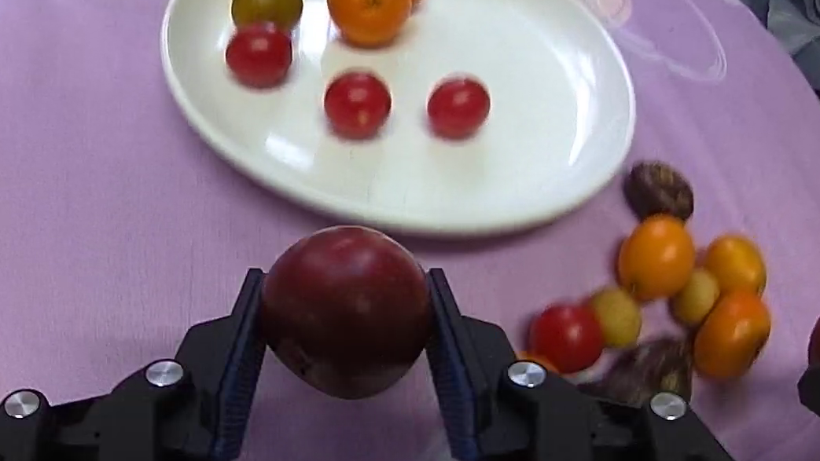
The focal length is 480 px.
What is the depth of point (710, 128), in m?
0.270
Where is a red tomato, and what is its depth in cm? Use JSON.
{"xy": [357, 99], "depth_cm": 20.8}
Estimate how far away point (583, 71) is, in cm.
26.4
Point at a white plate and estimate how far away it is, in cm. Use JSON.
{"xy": [497, 21], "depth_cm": 30.1}
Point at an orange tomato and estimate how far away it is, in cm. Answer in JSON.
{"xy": [658, 255], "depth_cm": 17.8}
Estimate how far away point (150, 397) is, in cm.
7.2
